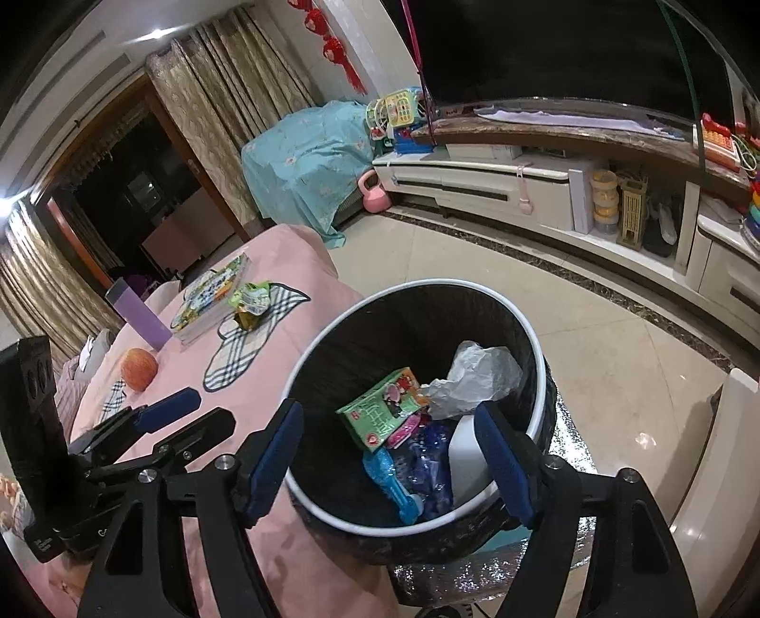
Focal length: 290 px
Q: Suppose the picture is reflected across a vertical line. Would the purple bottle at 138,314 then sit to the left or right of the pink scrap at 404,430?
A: Right.
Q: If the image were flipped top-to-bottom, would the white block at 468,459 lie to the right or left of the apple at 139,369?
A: Right.
